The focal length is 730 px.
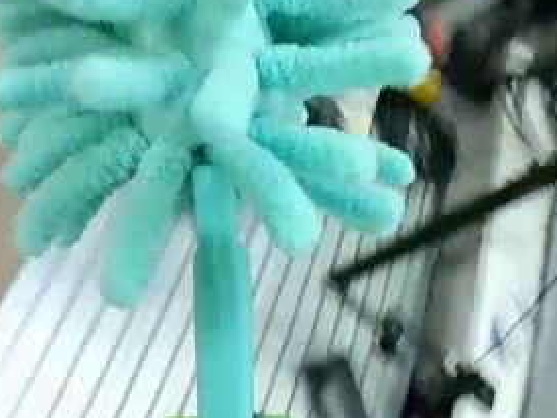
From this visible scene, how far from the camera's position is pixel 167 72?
4.14 inches

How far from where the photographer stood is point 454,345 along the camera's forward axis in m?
0.885

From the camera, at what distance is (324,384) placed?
811 millimetres

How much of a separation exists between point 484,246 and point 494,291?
0.203 feet

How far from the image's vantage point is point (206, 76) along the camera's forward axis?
10.7cm

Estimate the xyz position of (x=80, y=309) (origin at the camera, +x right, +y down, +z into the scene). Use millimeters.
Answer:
(-171, 86, 613)

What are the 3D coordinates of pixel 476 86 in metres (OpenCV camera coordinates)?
(0.349, -0.218, 1.251)

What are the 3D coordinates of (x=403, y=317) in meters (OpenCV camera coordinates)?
(0.160, 0.135, 0.915)

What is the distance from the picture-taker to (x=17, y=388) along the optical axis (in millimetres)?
540

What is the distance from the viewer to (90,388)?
602 mm

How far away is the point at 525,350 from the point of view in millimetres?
940

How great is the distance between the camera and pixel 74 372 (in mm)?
594

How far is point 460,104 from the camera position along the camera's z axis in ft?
4.086
